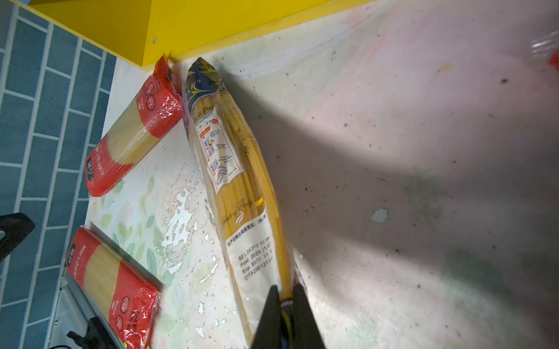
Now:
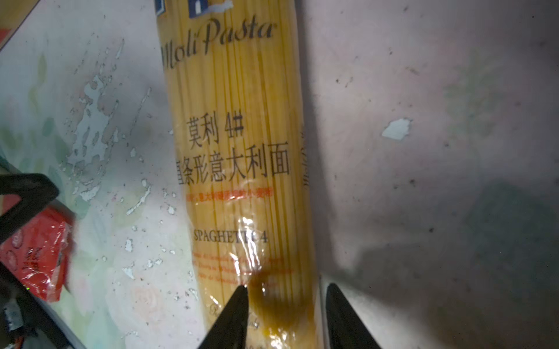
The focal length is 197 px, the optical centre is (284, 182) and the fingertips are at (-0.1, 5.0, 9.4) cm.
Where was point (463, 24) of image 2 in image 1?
[405, 152]
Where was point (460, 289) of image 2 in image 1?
[451, 333]
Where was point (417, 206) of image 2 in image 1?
[404, 268]
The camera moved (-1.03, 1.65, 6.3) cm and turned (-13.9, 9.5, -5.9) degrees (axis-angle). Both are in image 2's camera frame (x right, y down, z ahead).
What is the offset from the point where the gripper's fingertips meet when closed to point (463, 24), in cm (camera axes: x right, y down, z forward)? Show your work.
In image 1: (405, 152)
Lens distortion: small
Corrected for the turn = (405, 152) rotated by (13.9, -9.5, 5.9) degrees = (374, 116)
Parallax in y = 116 - 24 = 92 px
Pixels from centre = 116 - 182 = -66 px
Depth = (focal length · move down - pixels from centre · move ahead) / parallax = (197 · 1.65 - (-66) · 6.3) / 92 = (325.05 - (-415.8)) / 92 = 740.85 / 92 = 8.1 cm
Right of the camera ≈ 7.3 cm
Down from the camera ≈ -6.1 cm
From the fingertips = (right, down, depth) - fingertips = (7.3, -6.1, 8.1) - (-0.1, 5.0, 9.4) = (7.4, -11.1, -1.3) cm
Would closing now pinch that exact spot? no
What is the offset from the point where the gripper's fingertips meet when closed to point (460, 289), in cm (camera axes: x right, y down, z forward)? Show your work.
In image 1: (451, 333)
Lens distortion: small
Corrected for the turn = (451, 333) rotated by (13.9, -9.5, 5.9) degrees = (374, 268)
Parallax in x = 374 - 460 = -86 px
Pixels from centre = 374 - 284 = 90 px
Depth = (focal length · move right - pixels from centre · move ahead) / parallax = (197 · (-1.03) - 90 · 6.3) / (-86) = (-202.91 - 567) / (-86) = -769.91 / (-86) = 9.0 cm
Right of the camera ≈ 8.0 cm
Down from the camera ≈ 4.5 cm
From the fingertips = (right, down, depth) - fingertips = (8.0, 4.5, 9.0) - (-0.1, 5.0, 9.4) = (8.1, -0.5, -0.4) cm
Would closing now pinch that exact spot? no
